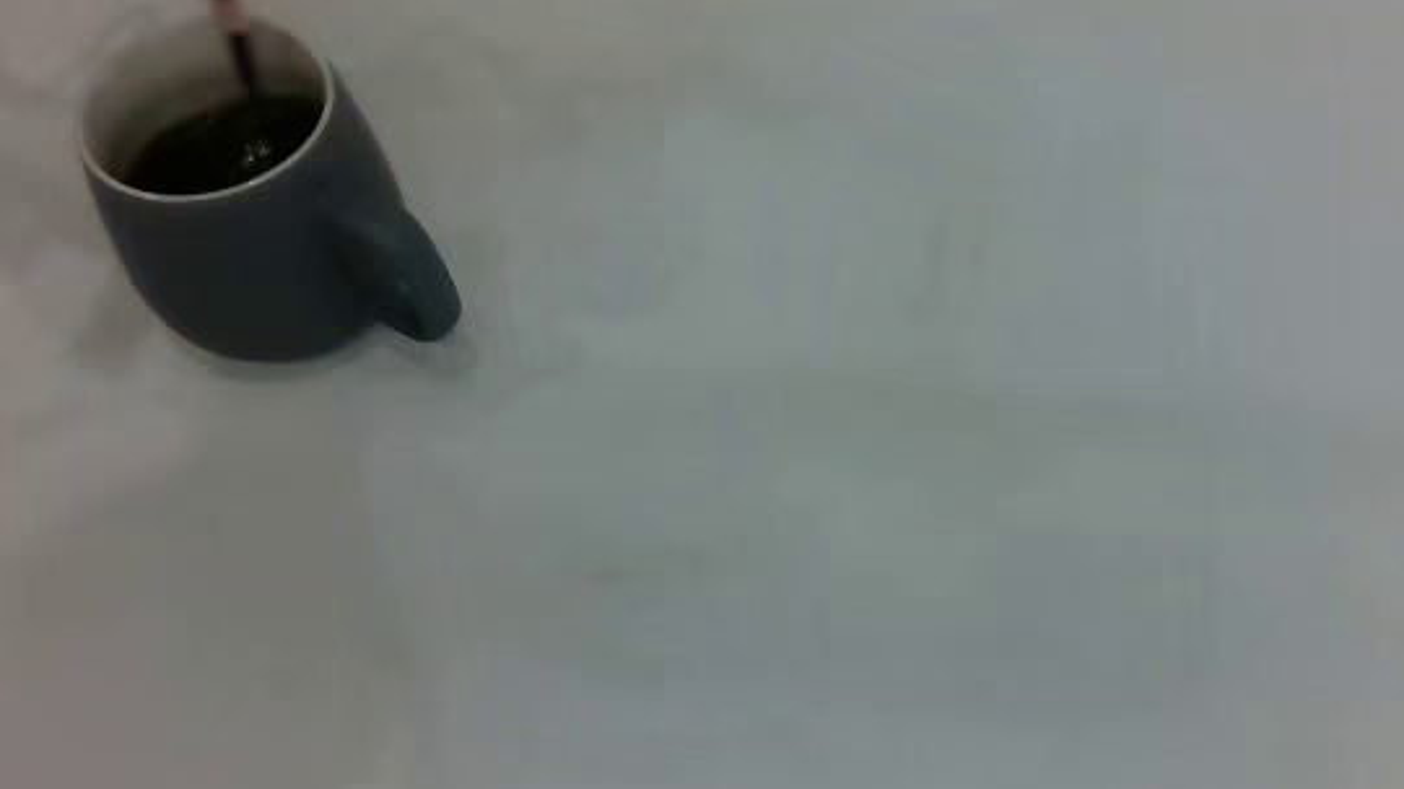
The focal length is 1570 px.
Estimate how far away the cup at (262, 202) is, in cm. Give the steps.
True span ≈ 9.5 cm
Edge pixels: (131, 274), (375, 142)
Span in pixels = √((375 − 131)² + (274 − 142)²) = 277 px
Depth = focal length × true span / span in pixels = 1570 × 9.5 / 277 = 53.8 cm
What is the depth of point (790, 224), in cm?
61.6
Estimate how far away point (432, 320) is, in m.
0.566
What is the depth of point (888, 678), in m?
0.525
